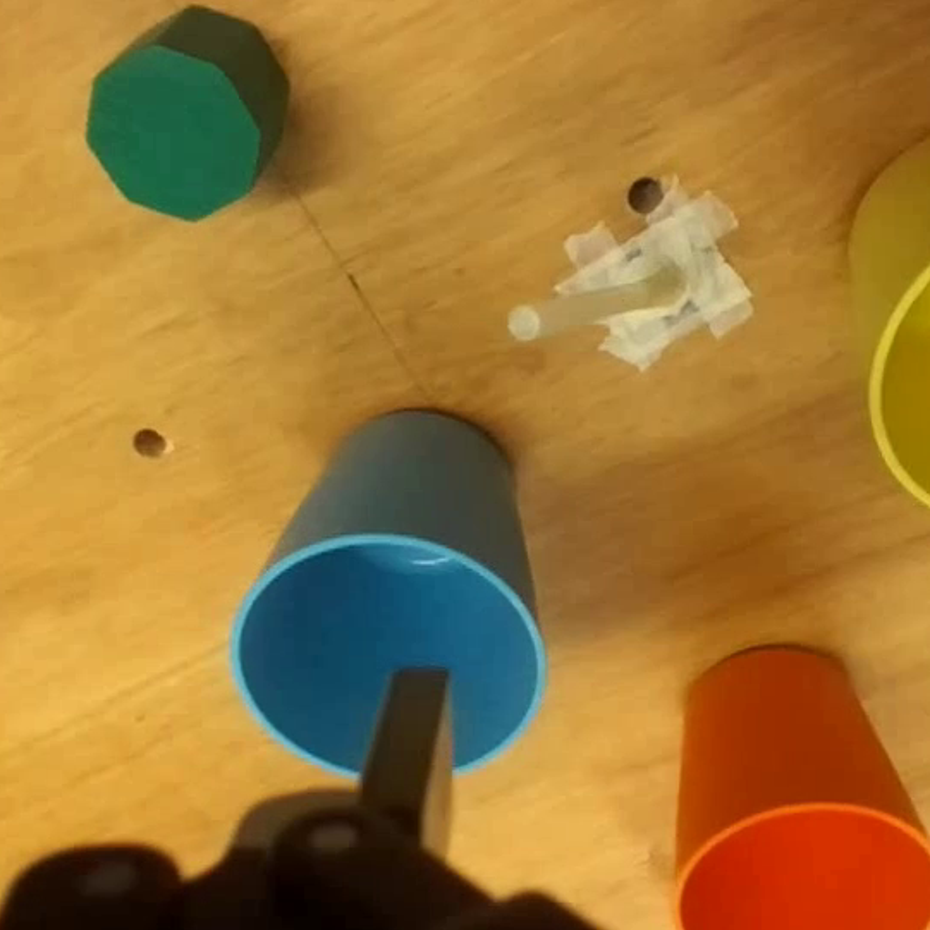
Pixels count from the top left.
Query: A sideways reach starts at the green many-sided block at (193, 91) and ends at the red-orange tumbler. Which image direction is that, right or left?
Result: Right
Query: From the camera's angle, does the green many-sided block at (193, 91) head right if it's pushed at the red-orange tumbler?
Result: Yes
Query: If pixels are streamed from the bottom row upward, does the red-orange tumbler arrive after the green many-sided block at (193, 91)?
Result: No
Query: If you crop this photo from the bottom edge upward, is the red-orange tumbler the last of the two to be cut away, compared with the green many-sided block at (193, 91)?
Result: No
